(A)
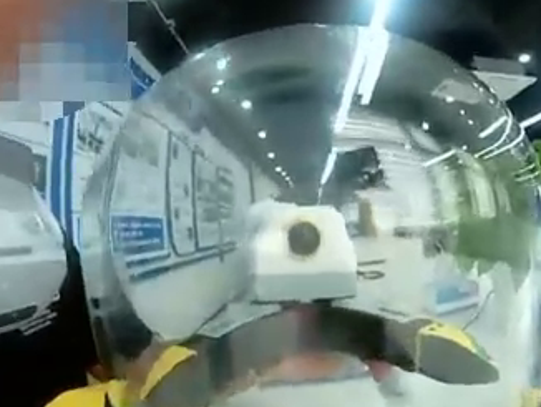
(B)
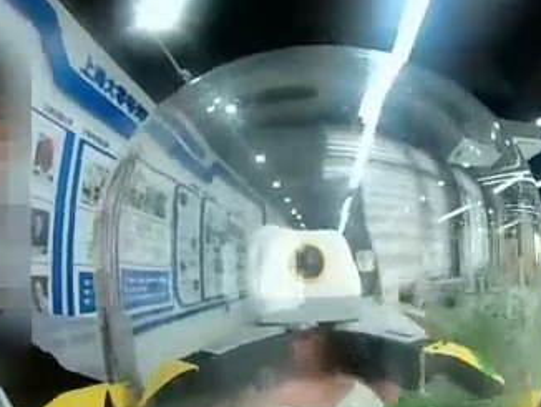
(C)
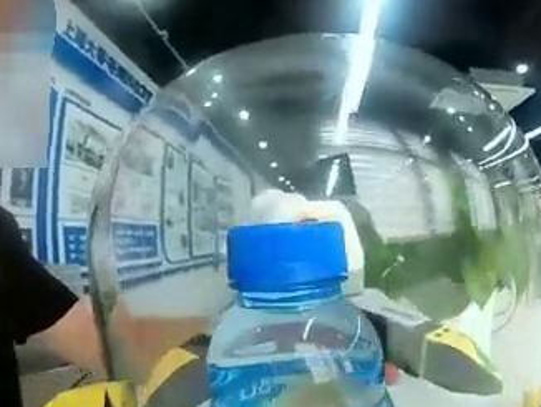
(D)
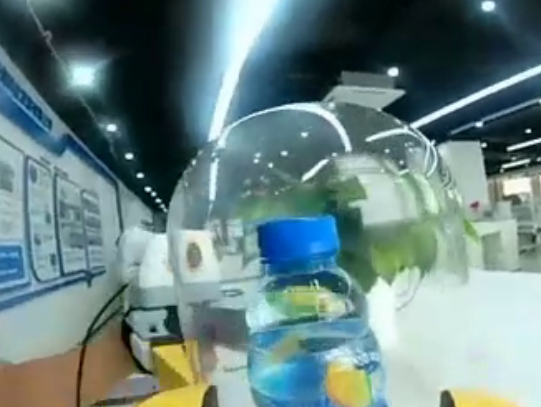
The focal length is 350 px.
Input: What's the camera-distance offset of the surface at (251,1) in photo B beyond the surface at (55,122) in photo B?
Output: 48 centimeters
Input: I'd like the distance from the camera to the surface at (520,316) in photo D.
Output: 52 centimeters
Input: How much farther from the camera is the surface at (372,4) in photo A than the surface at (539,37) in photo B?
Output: 68 centimeters
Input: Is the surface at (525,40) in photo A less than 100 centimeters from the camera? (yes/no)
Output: no
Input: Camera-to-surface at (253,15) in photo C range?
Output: 270 centimeters
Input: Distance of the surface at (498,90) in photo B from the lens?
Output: 257 centimeters
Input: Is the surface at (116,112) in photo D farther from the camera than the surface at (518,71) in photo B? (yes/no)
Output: yes
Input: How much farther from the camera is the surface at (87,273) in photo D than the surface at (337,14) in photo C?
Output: 140 centimeters
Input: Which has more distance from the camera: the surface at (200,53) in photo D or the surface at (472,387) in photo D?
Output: the surface at (200,53) in photo D
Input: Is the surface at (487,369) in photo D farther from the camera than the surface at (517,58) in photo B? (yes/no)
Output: no
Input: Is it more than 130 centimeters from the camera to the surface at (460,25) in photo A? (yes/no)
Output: yes
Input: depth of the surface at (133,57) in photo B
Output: 236 centimeters
